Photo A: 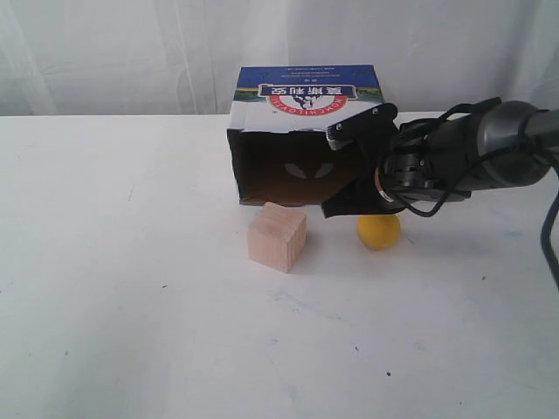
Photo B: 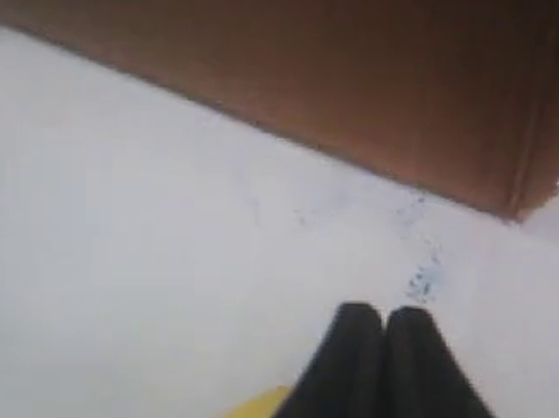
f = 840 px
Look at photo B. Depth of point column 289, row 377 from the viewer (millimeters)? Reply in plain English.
That's 184mm.
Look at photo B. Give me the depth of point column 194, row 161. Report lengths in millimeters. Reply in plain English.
It's 194mm away.
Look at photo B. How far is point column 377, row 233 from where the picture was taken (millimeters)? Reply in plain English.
That's 195mm.
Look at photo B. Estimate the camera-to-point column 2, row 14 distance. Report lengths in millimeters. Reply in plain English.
Its depth is about 194mm.
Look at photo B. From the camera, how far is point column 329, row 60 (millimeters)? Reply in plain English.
Looks like 200mm.
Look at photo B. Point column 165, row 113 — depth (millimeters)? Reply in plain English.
It's about 196mm away.
